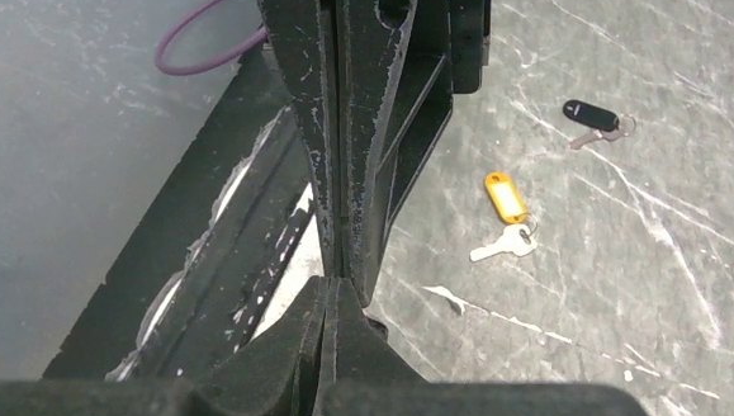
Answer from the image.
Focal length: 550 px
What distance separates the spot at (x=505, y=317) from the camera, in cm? 40.2
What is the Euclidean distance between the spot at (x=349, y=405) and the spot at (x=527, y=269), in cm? 41.0
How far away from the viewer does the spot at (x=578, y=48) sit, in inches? 21.1
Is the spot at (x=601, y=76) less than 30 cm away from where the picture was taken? No
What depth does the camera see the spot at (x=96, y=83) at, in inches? 19.3
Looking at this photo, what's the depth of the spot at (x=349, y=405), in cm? 3.2
